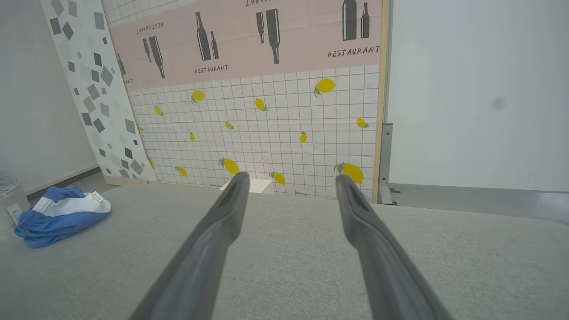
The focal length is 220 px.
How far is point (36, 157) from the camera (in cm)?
150.6
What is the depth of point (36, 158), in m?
1.51
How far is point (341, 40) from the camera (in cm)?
75.5
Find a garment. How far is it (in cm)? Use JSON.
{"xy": [60, 216], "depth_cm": 39.0}
